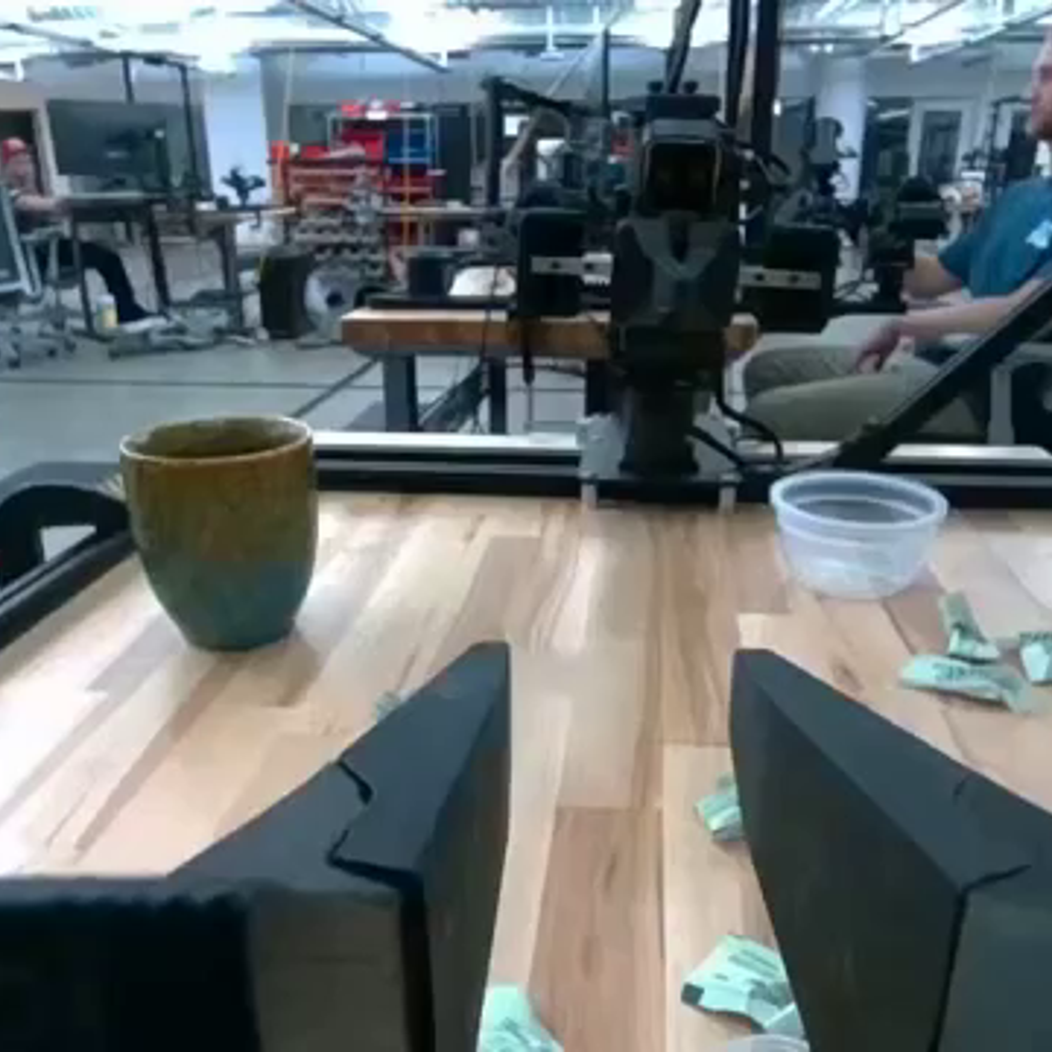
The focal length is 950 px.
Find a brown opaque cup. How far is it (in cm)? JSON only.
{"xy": [220, 471], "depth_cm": 47.8}
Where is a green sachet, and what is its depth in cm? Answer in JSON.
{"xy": [939, 673], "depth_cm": 49.1}
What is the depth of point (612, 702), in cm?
47.5
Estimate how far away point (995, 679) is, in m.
0.486
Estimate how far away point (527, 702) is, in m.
0.476
